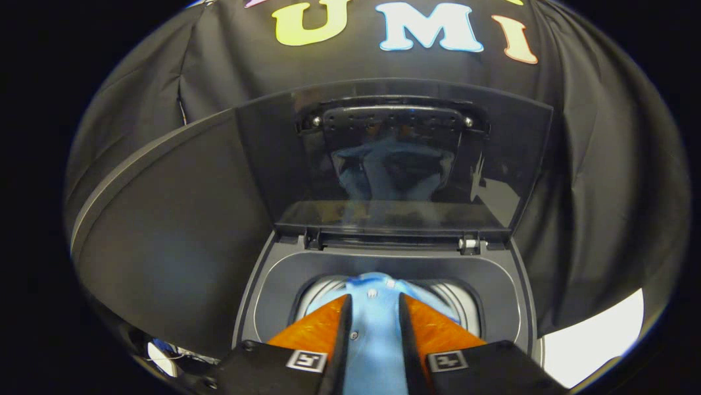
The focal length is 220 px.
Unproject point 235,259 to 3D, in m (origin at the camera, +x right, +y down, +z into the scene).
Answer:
(-0.162, 0.092, 0.257)

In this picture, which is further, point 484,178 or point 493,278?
point 493,278

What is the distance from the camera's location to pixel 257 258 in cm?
29.9

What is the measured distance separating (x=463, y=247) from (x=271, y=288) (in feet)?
0.908

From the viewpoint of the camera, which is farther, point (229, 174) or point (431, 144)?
point (229, 174)

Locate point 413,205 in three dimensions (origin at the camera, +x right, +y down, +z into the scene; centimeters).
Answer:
(7.6, 1.0, 25.1)

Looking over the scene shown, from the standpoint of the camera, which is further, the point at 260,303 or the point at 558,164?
the point at 558,164

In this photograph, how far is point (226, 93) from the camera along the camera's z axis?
0.691 metres

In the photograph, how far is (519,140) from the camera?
164 millimetres

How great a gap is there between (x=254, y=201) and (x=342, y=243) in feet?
0.492

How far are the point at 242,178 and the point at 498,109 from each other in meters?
0.323

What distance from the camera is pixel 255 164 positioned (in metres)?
0.260

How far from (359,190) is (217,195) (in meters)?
0.182

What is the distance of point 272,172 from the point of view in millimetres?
263

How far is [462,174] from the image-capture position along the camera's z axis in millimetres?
208

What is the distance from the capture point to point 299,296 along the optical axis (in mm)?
290

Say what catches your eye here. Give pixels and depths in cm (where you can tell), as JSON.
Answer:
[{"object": "light blue shirt", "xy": [375, 362]}, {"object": "tinted lid", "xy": [394, 158], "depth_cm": 21.2}, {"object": "washer", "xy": [263, 289], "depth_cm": 25.4}, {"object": "dark curved panel", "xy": [171, 243]}, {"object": "drum", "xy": [447, 296], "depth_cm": 25.9}]

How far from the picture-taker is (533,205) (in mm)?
712
